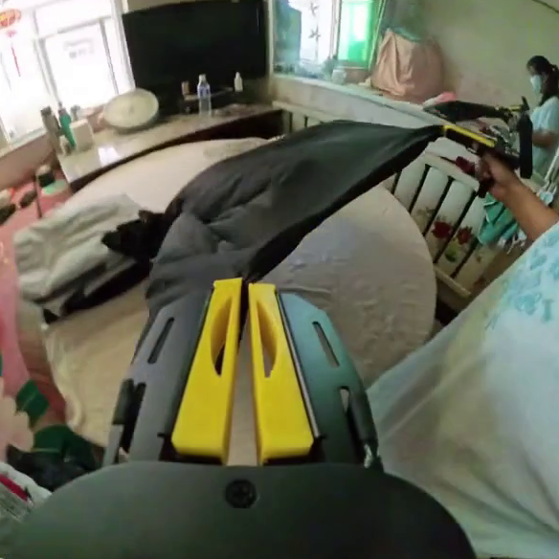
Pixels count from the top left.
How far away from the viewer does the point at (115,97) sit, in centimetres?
124.8
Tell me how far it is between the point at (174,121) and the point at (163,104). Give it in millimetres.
207
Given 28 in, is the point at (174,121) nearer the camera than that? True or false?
False.
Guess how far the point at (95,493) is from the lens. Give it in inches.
1.4
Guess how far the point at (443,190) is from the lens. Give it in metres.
1.147
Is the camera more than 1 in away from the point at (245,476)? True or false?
True.
